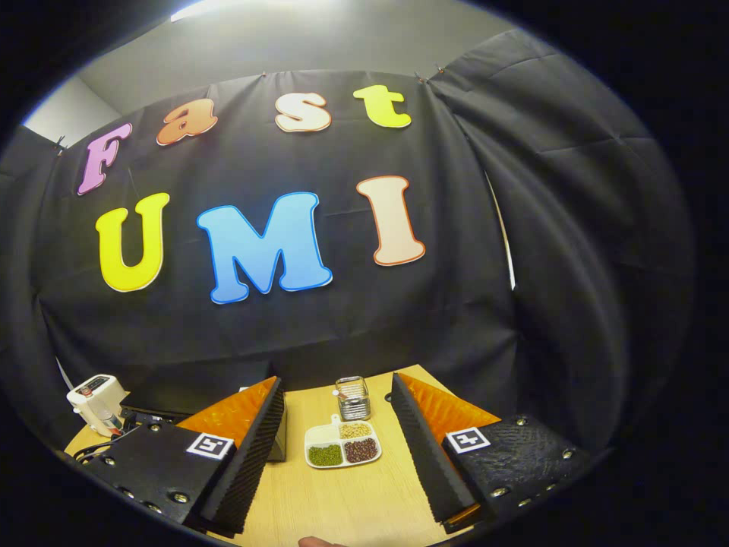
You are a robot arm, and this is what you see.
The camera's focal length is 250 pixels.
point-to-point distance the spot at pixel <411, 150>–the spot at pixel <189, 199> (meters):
0.72
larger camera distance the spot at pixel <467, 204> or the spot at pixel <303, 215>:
spot at pixel <467, 204>
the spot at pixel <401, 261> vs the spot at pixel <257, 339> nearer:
spot at pixel <257, 339>
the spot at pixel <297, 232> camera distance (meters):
0.63
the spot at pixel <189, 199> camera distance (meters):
0.53
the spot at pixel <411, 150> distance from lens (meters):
0.72
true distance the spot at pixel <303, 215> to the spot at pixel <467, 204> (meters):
0.54
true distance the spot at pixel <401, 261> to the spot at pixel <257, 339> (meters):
0.49
